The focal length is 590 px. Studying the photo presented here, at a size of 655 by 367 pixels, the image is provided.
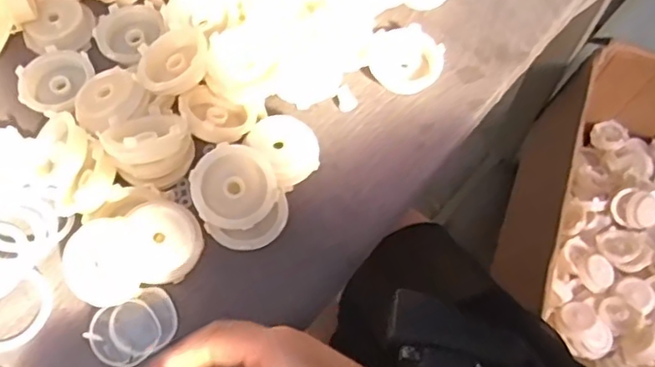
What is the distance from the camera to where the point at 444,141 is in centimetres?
43.1

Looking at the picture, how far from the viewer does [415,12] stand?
482mm

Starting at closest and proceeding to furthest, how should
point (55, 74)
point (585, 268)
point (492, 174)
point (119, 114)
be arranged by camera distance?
point (119, 114) < point (55, 74) < point (585, 268) < point (492, 174)

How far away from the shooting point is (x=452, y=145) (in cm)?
43.2

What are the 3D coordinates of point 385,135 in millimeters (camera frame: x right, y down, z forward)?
(42, -35, 432)

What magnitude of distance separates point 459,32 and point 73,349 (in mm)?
363

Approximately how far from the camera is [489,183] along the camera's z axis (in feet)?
3.64

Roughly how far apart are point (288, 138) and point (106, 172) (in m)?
0.12

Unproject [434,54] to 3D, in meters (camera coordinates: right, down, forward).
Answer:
(0.081, -0.098, 0.450)

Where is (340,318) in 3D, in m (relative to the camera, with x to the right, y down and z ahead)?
(0.014, 0.146, 0.639)

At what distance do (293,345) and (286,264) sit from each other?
10.1cm

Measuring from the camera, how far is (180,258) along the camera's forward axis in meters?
0.38

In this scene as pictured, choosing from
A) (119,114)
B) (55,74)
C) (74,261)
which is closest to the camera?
(74,261)

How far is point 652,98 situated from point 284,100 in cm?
97.3

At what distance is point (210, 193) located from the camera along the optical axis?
38.6cm

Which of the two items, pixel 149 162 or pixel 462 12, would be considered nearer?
pixel 149 162

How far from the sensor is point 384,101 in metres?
0.45

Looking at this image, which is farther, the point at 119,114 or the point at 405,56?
the point at 405,56

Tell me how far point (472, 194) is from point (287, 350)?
0.89m

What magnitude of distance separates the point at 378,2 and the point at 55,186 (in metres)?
0.27

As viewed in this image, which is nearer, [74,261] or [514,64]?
[74,261]

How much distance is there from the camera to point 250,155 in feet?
1.28

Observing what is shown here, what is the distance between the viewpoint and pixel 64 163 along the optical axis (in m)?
0.40
